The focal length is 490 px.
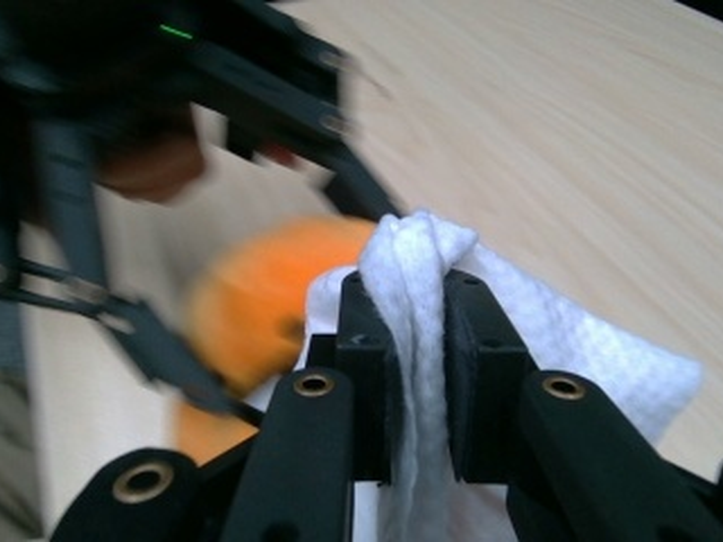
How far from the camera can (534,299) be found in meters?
0.110

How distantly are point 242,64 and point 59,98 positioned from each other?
49 millimetres

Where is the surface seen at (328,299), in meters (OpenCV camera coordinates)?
(-0.006, 0.005, 0.095)

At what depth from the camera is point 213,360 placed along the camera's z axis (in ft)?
0.348

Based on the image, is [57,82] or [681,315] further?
[681,315]

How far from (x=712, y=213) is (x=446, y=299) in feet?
0.922

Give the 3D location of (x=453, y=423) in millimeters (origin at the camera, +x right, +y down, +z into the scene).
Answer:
(15, 25, 80)

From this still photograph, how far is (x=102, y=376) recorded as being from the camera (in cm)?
22.6

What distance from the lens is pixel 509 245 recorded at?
0.275m

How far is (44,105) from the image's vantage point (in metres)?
0.121

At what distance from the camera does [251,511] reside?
0.154 ft

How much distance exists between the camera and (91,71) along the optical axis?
129 mm

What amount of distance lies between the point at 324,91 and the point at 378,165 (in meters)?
0.166

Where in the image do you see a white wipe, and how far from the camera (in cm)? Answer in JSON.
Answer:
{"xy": [414, 272], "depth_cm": 9.1}

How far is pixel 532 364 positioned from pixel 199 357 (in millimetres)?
72

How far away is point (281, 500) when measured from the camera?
4.8 cm

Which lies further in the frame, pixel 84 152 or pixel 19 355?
pixel 19 355
